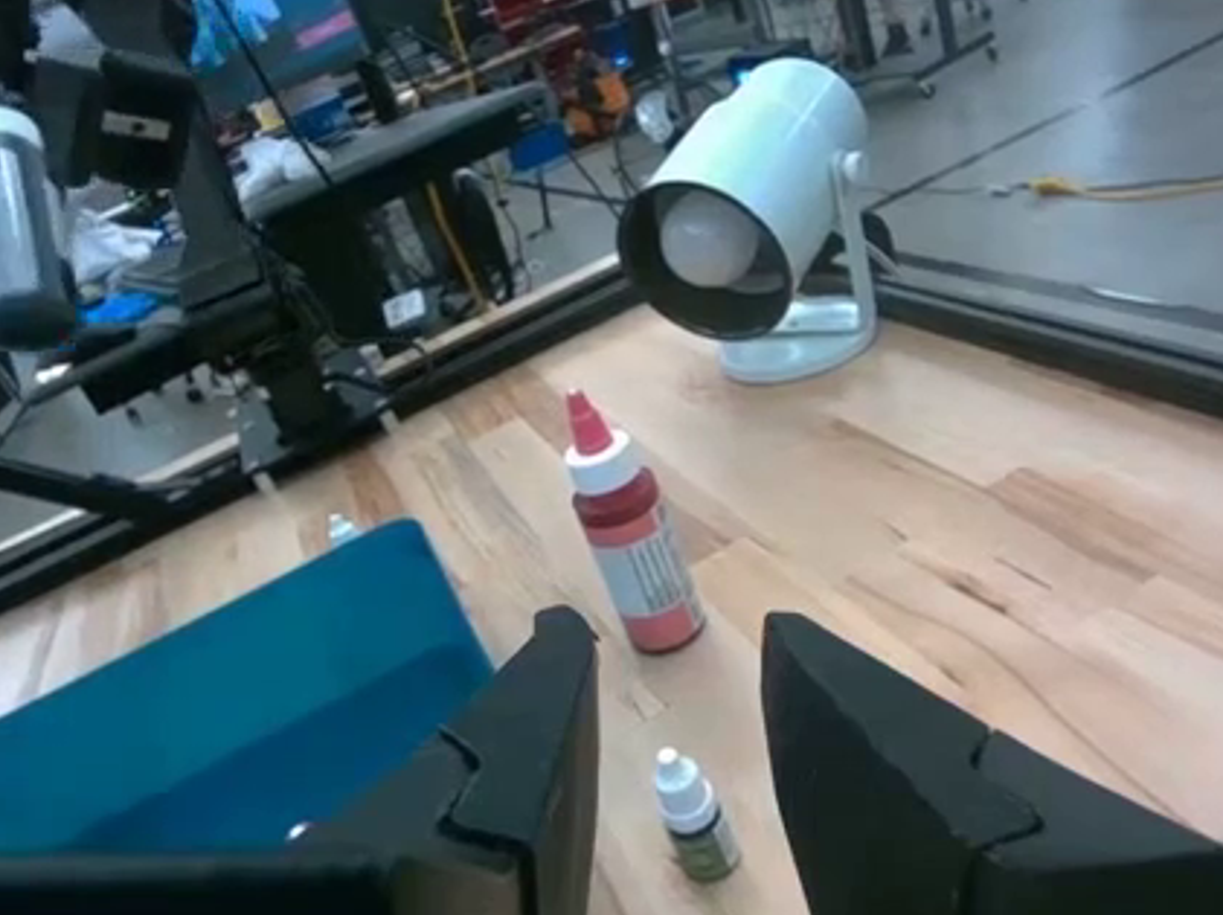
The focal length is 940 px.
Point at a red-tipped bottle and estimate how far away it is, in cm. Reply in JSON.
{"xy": [623, 509], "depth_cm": 37.0}
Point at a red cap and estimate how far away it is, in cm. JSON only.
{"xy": [591, 425], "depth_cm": 36.7}
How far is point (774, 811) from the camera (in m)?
0.316
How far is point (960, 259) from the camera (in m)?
2.932
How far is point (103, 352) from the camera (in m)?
1.119
